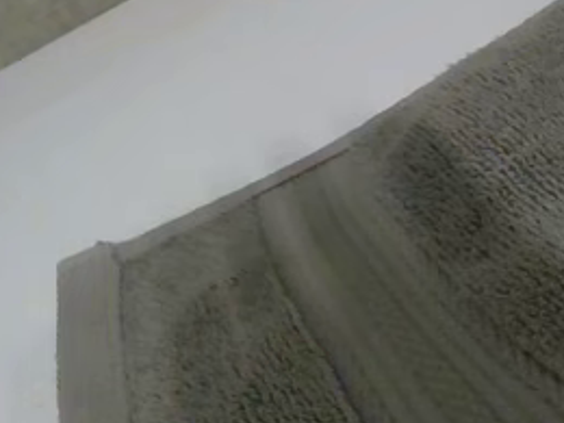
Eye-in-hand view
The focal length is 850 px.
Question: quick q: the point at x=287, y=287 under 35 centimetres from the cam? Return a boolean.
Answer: True

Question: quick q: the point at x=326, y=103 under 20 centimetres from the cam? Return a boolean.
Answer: False

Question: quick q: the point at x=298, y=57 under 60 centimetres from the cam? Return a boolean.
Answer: True

